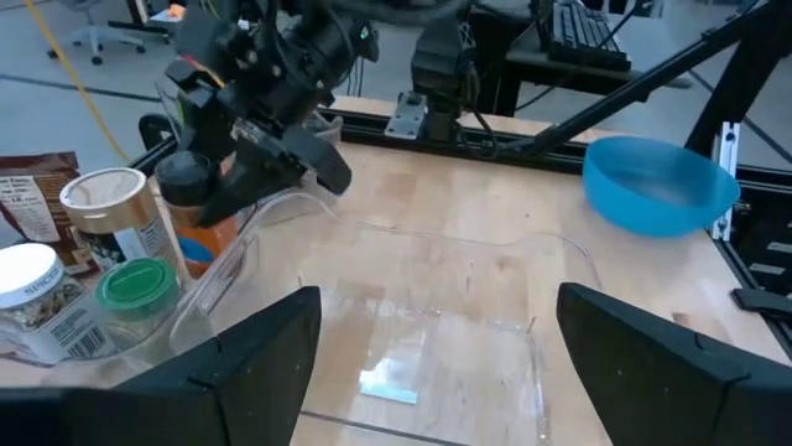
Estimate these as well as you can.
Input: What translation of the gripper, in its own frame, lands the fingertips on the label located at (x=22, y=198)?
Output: Left 32.4 cm / down 3.5 cm / forward 22.0 cm
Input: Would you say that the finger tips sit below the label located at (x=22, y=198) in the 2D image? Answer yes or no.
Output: Yes
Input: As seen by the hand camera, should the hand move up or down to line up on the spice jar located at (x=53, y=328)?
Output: Down
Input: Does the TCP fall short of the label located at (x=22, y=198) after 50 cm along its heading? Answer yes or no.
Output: No
